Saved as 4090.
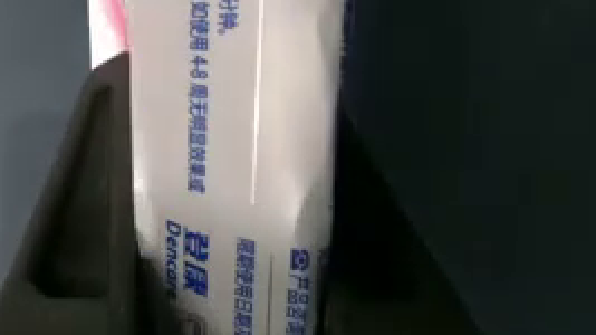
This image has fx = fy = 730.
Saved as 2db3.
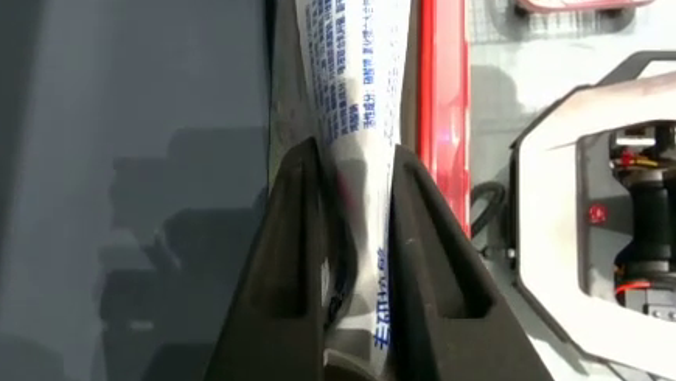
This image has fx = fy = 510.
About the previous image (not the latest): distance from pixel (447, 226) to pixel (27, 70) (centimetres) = 13.9
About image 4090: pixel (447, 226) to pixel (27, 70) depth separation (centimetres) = 6.2
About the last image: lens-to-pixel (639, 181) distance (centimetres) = 83.5
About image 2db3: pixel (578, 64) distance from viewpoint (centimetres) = 107.0
